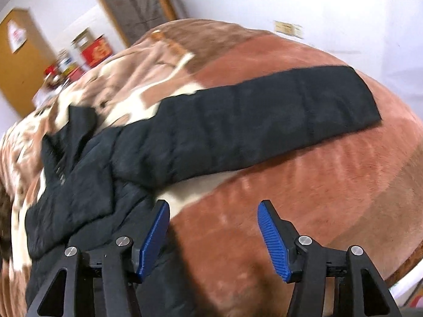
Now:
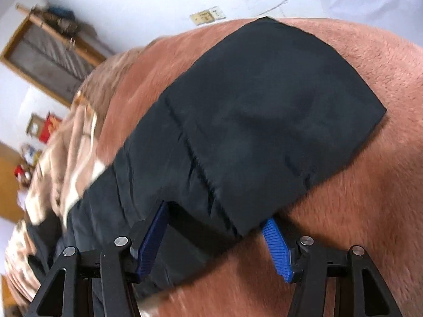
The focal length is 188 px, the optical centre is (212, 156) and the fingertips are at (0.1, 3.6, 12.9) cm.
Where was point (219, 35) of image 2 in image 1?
[320, 58]
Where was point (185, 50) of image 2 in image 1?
[298, 53]
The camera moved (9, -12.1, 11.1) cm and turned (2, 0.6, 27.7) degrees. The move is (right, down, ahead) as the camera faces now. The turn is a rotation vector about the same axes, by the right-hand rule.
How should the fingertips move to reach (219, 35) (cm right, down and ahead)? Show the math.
Match in image 1: (320, 58)
Lens distortion: too large to triangulate
Estimated depth: about 18.8 cm
Right of the camera: about 0.8 cm
Down from the camera: about -14.4 cm
From the fingertips = (right, down, depth) - fingertips = (0.8, -14.4, 18.8) - (0.1, 3.6, 12.9) = (0.7, -18.0, 5.9) cm
Between the fingers? no
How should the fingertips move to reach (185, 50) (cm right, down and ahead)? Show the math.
Match in image 1: (298, 53)
Lens distortion: too large to triangulate
Estimated depth: about 20.7 cm
Right of the camera: about -3.4 cm
Down from the camera: about -13.4 cm
From the fingertips = (right, down, depth) - fingertips = (-3.4, -13.4, 20.7) - (0.1, 3.6, 12.9) = (-3.5, -17.0, 7.8) cm
Between the fingers? no
